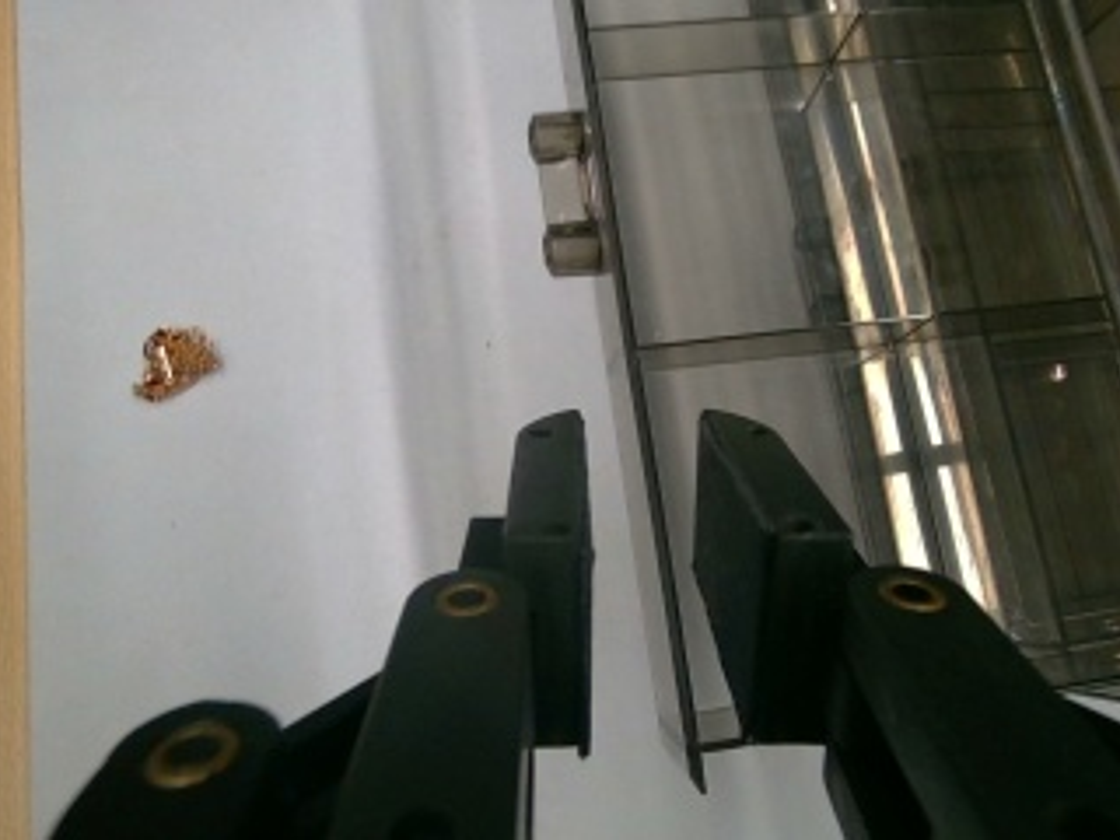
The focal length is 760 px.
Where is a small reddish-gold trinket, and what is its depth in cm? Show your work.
Position in the image: (183, 358)
Edges: (145, 372), (211, 339)
Size in the image = sqrt((211 - 145)**2 + (372 - 339)**2) = 74 px
Actual size ~ 2.0 cm
Distance = focal length * actual size / size in the image = 760 * 2.0 / 74 = 20.5 cm
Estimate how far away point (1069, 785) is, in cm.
4.9
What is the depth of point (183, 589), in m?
0.202
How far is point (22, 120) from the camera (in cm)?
22.0
